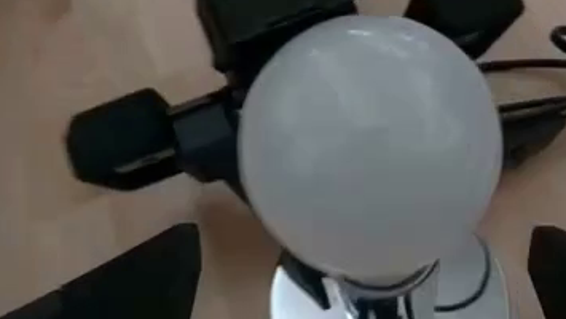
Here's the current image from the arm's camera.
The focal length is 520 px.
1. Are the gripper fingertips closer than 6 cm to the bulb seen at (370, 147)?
yep
